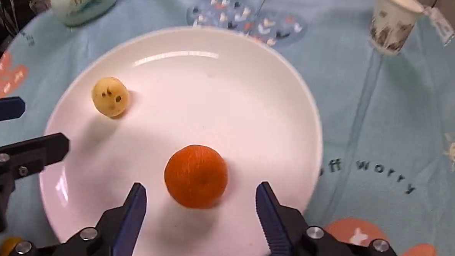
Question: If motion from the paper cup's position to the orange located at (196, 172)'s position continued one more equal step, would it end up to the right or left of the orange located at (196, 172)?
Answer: left

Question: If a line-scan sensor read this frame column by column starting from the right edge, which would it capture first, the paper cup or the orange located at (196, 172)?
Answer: the paper cup

